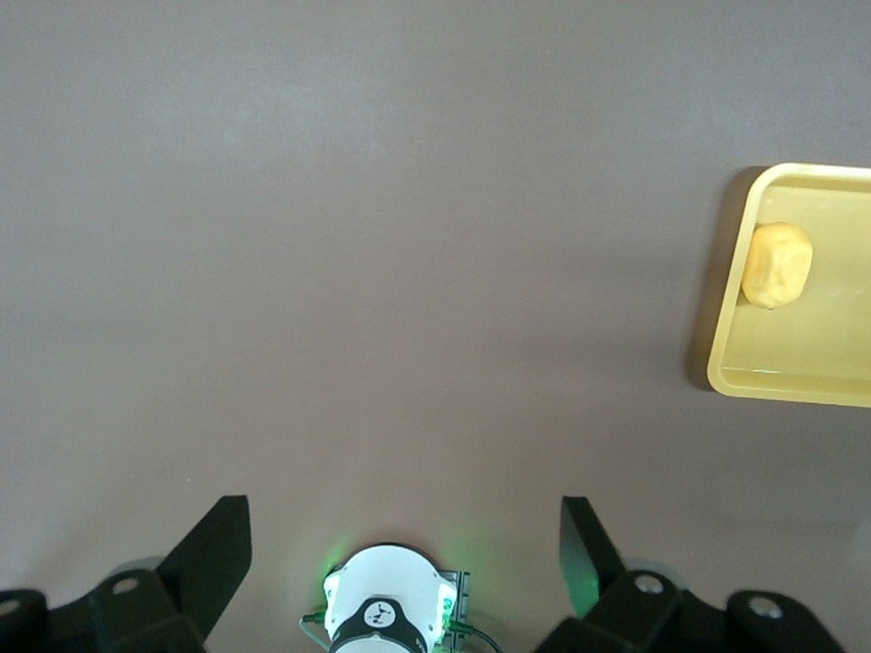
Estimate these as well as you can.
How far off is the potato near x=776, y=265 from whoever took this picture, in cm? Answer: 54.6 centimetres
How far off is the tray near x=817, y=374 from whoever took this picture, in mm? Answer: 619 millimetres
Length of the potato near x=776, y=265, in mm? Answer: 91 millimetres
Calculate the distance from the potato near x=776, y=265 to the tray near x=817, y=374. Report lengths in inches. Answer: 6.7 inches
